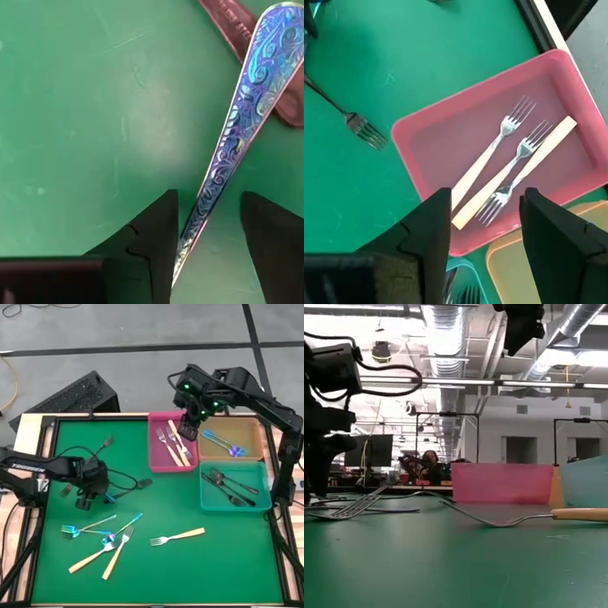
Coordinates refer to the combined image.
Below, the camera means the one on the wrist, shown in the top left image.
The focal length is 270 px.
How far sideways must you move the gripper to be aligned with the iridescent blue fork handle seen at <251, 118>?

1 cm right

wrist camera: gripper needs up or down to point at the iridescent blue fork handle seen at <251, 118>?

up

